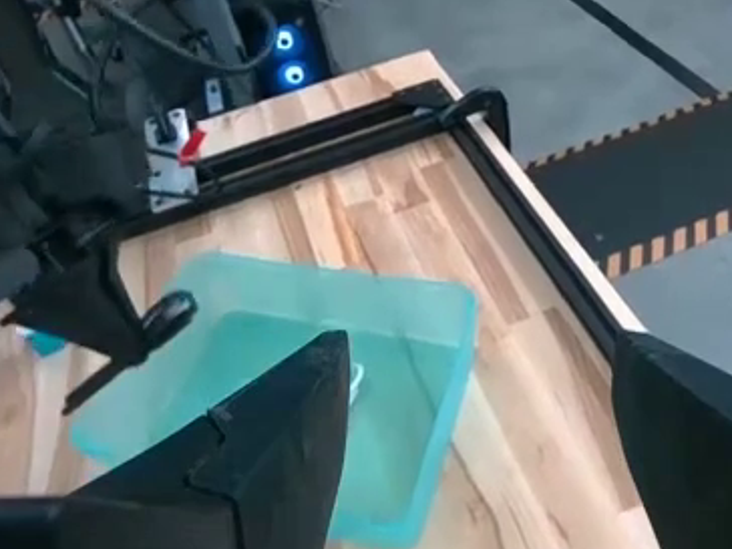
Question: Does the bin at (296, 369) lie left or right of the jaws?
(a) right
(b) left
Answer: b

